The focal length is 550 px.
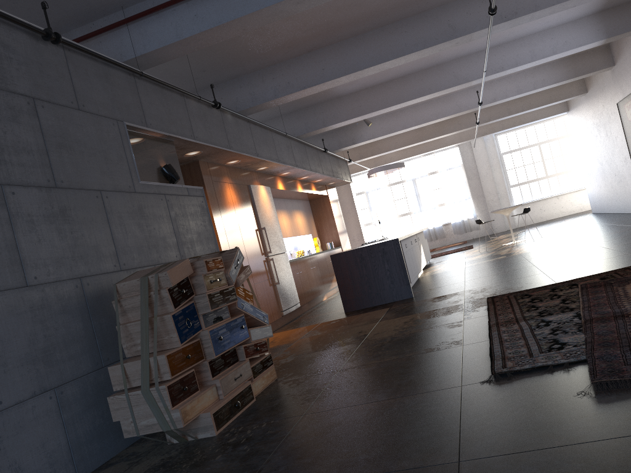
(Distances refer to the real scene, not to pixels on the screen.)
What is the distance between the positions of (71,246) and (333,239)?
10.5 metres

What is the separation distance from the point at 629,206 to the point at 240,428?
524 inches

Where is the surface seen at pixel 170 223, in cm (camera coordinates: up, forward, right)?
(25, 552, -170)

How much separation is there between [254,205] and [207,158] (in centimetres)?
167

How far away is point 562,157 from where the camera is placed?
20.9 m

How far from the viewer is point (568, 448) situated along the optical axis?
2.31m

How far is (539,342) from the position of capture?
399 cm

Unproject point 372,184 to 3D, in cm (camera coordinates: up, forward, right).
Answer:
(263, 2238, 138)

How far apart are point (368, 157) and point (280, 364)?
11705 millimetres

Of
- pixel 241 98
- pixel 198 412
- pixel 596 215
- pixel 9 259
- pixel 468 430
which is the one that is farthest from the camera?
pixel 596 215

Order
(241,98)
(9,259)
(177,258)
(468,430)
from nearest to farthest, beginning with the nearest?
(468,430) < (9,259) < (177,258) < (241,98)

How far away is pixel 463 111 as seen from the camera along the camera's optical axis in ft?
43.5

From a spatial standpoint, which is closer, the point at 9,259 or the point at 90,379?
the point at 9,259

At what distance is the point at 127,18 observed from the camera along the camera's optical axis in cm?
545

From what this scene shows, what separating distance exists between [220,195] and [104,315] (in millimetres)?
3951

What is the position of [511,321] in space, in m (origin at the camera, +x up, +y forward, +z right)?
(-0.66, 4.94, 1.56)

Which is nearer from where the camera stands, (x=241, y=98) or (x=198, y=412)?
(x=198, y=412)

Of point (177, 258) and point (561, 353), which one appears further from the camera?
point (177, 258)

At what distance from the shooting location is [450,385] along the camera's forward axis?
11.8 feet

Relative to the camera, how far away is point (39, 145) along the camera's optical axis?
4.03m

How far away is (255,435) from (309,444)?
1.93 ft

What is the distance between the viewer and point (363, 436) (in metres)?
3.07

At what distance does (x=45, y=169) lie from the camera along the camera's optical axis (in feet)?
13.2
